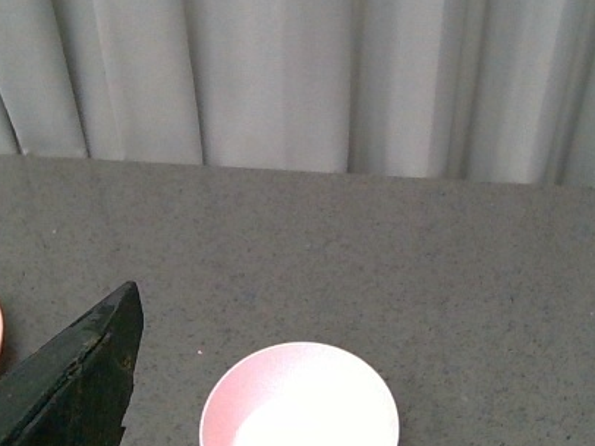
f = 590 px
<question>To aim at the bowl @ column 299, row 421, where should the TCP go, across and up or down?</question>
<answer>The offset is 24 mm to the left and 293 mm down.</answer>
<question>How far does the arm still need to advance before the fingertips are even with the bowl @ column 299, row 421?</question>
<answer>The bowl @ column 299, row 421 is 190 mm ahead.</answer>
